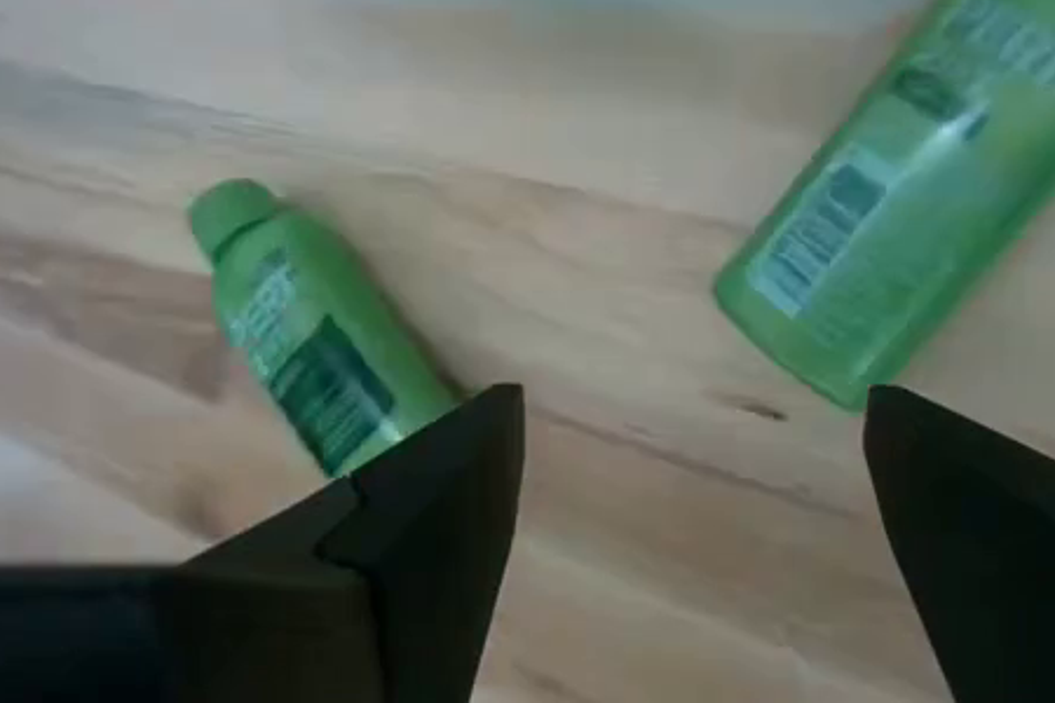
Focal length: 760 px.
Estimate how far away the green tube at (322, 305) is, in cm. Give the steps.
True span ≈ 3.6 cm
Edges: (245, 358), (366, 275)
Span in the image = √((366 - 245)² + (358 - 275)²) = 147 px
Depth = focal length × true span / span in the image = 760 × 3.6 / 147 = 18.6 cm
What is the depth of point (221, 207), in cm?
20.0
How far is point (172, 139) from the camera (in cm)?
23.5
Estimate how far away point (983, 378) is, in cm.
15.1
